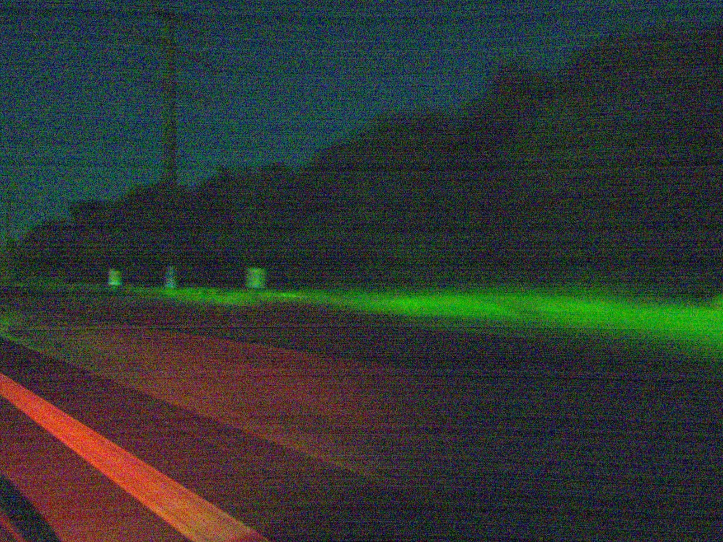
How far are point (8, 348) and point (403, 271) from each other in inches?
902

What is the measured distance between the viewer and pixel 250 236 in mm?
38753

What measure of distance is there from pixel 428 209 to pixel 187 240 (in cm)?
3094

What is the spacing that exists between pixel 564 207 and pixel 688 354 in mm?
26198

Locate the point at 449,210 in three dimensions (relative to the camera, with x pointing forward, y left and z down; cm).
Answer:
(2967, -584, -390)

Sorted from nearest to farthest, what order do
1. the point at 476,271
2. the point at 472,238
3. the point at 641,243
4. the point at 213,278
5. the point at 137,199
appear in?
the point at 641,243
the point at 476,271
the point at 472,238
the point at 213,278
the point at 137,199

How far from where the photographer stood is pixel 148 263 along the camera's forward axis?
5420 cm

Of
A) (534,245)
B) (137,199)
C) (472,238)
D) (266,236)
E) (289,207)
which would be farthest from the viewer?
(137,199)

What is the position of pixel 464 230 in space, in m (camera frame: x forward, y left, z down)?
(29.89, -6.87, -2.64)

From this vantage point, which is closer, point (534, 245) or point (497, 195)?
point (534, 245)

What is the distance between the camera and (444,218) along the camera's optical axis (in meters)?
29.9

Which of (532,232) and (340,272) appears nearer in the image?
(532,232)

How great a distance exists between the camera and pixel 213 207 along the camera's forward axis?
50497 millimetres

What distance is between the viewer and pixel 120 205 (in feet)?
224

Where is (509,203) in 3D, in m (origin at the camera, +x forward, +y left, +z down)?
(25.42, -8.36, -3.76)

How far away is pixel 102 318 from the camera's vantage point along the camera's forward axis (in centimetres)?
794

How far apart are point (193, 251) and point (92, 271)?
25.7 m

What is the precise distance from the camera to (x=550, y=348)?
2960 mm

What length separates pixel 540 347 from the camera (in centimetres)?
297

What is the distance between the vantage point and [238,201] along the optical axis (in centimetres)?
4393

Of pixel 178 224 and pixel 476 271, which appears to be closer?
pixel 476 271

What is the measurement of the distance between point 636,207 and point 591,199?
223cm

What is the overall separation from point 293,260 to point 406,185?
12.8m
